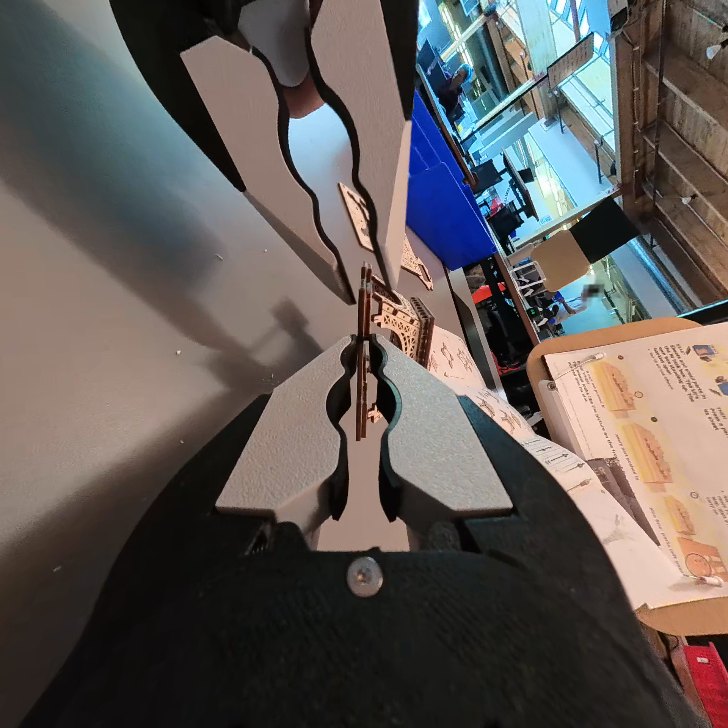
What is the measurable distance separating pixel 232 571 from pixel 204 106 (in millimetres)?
139

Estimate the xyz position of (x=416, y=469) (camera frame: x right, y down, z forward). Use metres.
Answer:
(0.012, 0.025, 0.072)

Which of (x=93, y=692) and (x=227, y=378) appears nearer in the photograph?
(x=93, y=692)

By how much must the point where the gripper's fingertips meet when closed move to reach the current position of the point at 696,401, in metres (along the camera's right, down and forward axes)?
(0.411, 0.061, 0.225)

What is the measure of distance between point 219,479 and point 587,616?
0.072 m

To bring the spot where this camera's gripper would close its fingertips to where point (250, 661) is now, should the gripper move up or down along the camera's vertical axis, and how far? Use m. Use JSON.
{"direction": "down", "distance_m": 0.055}

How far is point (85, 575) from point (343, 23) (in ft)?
0.633

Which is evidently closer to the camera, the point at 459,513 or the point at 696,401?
the point at 459,513

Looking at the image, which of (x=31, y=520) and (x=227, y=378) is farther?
(x=227, y=378)

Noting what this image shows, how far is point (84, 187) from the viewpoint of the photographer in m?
0.138

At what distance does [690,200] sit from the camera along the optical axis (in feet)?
16.379

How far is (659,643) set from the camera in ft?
3.680

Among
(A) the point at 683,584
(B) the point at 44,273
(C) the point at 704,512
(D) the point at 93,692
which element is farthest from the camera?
(C) the point at 704,512

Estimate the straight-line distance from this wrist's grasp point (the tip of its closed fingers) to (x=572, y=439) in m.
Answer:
0.349

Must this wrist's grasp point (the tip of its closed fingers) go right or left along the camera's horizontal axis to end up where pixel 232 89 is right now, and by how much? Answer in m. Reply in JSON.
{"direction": "left", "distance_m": 0.045}

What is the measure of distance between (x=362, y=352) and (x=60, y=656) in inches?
5.16

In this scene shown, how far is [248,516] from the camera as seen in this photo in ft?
0.204

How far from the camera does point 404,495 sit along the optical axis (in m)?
0.070

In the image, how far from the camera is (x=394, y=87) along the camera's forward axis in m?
0.107

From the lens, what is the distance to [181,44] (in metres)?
0.098

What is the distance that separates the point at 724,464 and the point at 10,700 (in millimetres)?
569

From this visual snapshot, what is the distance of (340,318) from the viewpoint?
0.263 metres

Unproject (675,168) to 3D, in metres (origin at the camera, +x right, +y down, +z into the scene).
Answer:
(4.834, -3.039, 4.740)

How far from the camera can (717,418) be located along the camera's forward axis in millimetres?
366

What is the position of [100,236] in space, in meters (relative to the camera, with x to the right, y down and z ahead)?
(-0.117, -0.057, 0.136)

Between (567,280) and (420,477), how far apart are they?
6.930 feet

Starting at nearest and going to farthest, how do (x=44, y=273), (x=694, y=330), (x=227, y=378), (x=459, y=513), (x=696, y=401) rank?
(x=459, y=513)
(x=44, y=273)
(x=227, y=378)
(x=696, y=401)
(x=694, y=330)
